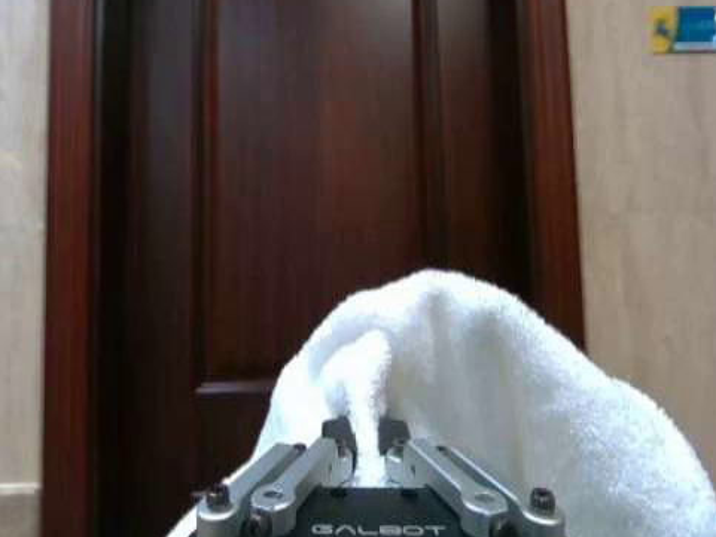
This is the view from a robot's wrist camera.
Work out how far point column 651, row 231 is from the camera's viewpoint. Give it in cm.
82.1
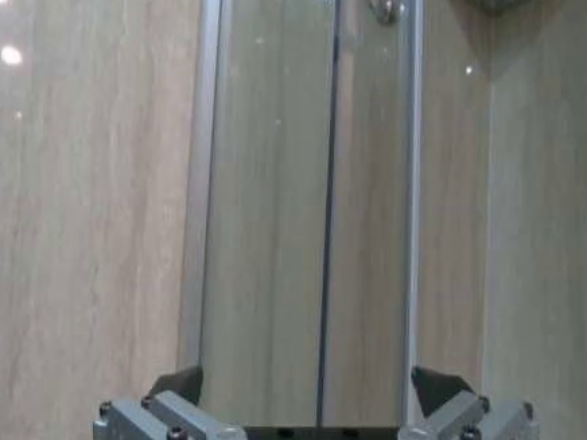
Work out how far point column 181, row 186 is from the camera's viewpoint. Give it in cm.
79.9
